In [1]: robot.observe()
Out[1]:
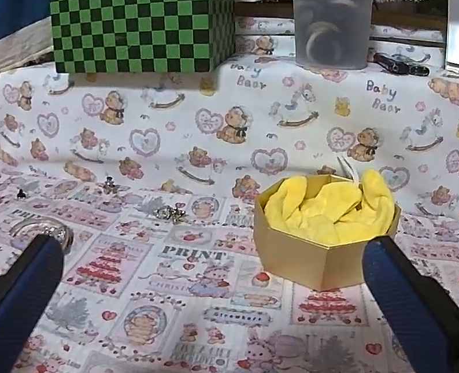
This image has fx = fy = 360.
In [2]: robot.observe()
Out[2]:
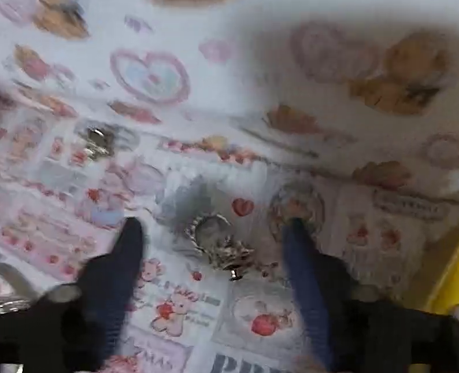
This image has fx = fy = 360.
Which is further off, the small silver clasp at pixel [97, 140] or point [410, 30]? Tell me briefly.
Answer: I think the small silver clasp at pixel [97, 140].
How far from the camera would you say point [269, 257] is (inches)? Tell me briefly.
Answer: Around 6.5 in.
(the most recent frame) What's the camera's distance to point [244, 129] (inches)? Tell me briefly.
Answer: I'd say 6.3 in.
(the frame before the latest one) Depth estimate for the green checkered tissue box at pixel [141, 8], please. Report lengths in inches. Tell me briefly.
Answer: Somewhere near 11.2 in.
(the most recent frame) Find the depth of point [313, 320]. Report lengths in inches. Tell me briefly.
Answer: It's 3.4 in away.
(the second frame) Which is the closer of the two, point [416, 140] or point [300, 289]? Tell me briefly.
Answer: Point [300, 289] is closer to the camera.
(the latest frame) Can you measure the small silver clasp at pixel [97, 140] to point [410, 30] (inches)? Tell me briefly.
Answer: 6.8 in
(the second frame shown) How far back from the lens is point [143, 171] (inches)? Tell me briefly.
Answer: I'd estimate 7.4 in.
